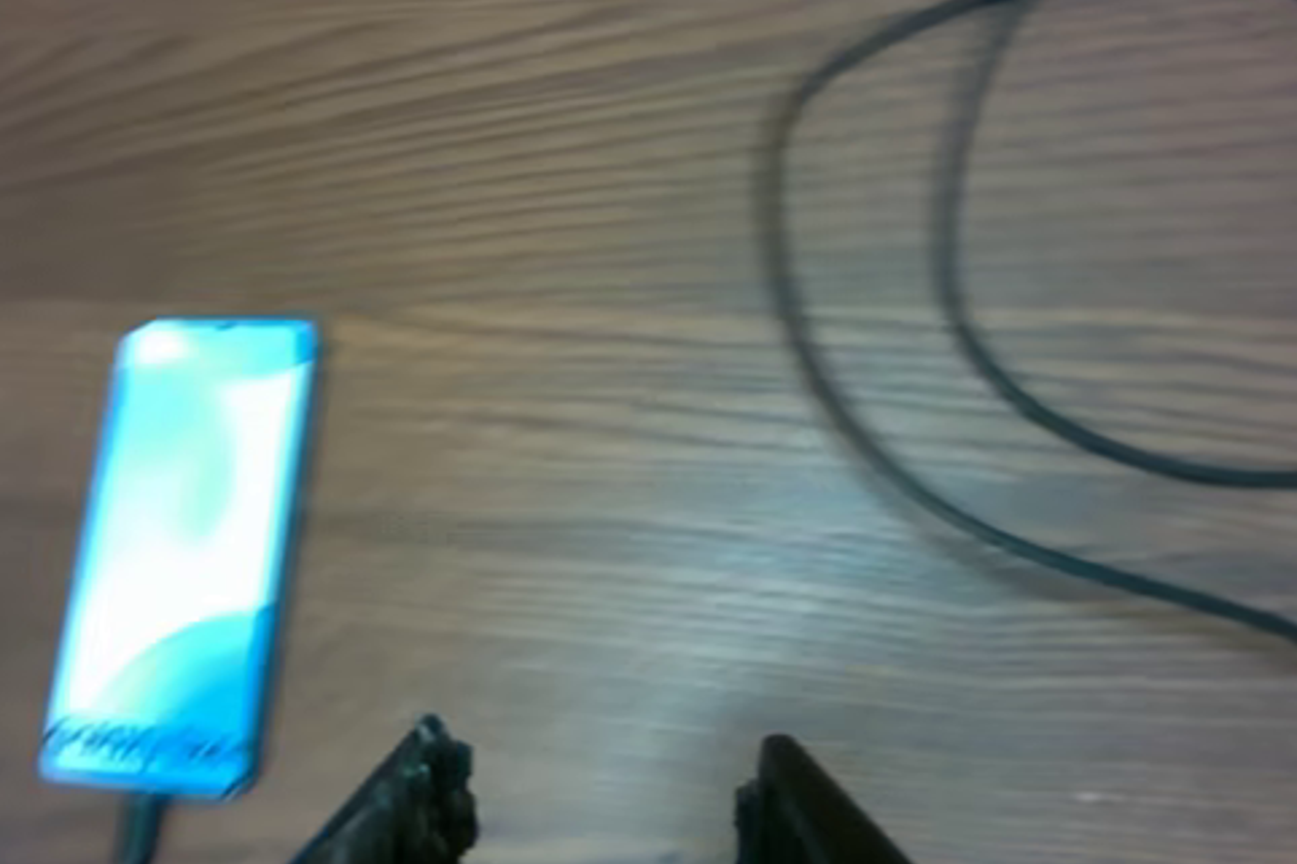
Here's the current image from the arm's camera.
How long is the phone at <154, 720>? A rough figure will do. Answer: approximately 16 centimetres
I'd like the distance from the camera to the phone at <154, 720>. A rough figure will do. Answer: approximately 28 centimetres
